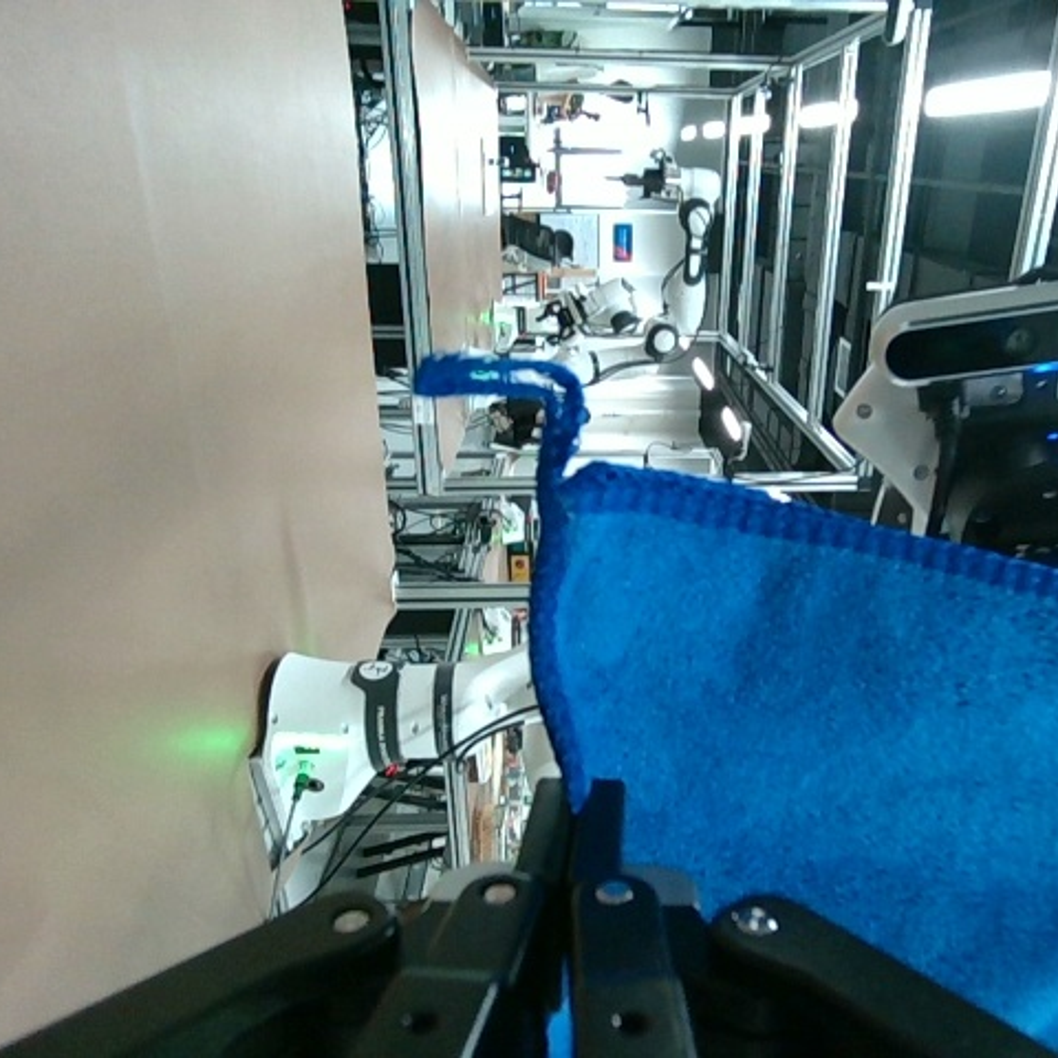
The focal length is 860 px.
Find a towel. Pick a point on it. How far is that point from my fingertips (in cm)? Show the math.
Where the fingertips would meet: at (577, 861), depth ≈ 16.4 cm
Towel: at (968, 750), depth ≈ 16.8 cm
Forward = object depth - fingertip depth = 16.8 - 16.4 = 0.4 cm
Right of the fingertips ≈ 7.7 cm
Down from the fingertips ≈ -2.0 cm
Total distance = √(forward² + right² + down²) = √(0.4² + 7.7² + (-2.0)²) = 8.0 cm
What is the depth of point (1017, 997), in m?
0.165
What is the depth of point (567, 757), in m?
0.157
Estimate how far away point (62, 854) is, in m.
0.576
